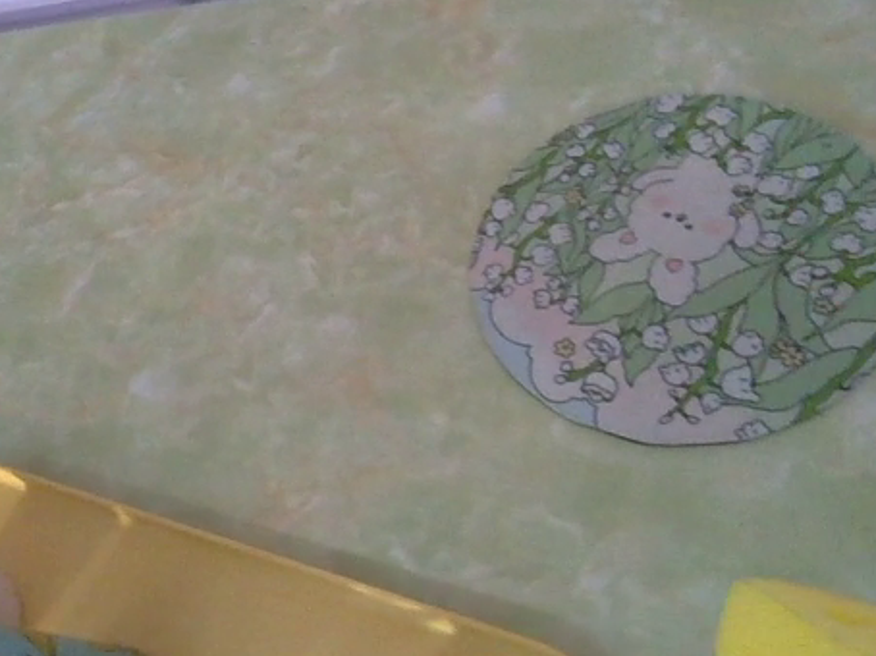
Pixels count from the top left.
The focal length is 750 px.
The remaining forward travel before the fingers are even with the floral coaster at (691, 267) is 24.2 centimetres.
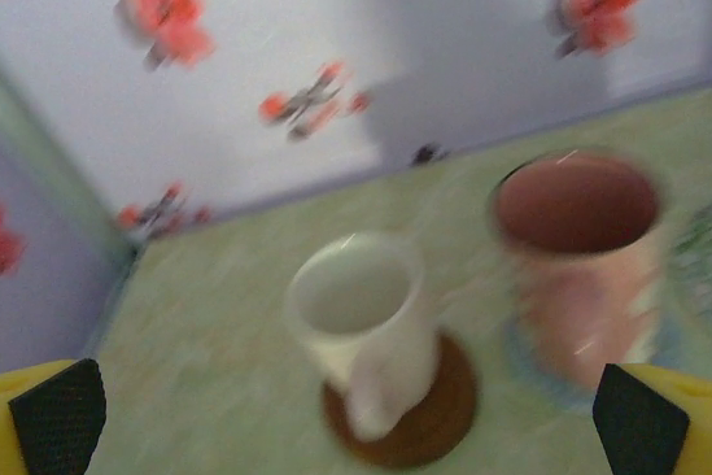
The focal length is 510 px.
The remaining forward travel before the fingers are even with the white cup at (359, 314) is 18.4 centimetres.
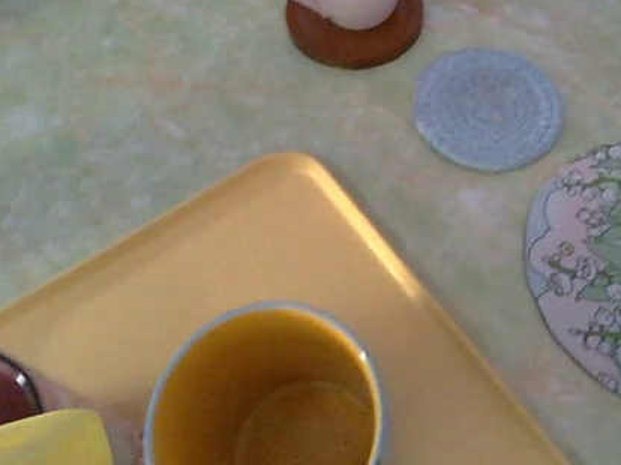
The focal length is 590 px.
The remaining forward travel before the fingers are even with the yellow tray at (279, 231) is 25.7 centimetres.
